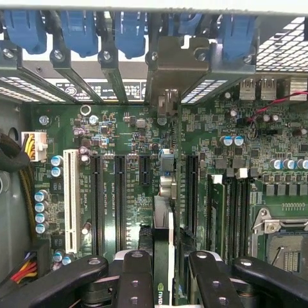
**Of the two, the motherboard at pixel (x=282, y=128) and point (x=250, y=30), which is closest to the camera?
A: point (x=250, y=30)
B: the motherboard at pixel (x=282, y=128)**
A

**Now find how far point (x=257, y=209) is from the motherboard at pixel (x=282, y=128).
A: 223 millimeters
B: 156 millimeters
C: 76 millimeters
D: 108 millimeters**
C

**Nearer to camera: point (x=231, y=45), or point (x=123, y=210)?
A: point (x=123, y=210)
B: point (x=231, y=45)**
B

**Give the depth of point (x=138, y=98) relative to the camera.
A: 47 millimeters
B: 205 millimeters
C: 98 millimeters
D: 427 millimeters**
B

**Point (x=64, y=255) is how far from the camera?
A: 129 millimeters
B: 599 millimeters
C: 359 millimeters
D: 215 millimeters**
D

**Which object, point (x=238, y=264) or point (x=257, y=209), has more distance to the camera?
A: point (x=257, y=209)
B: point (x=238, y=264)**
A

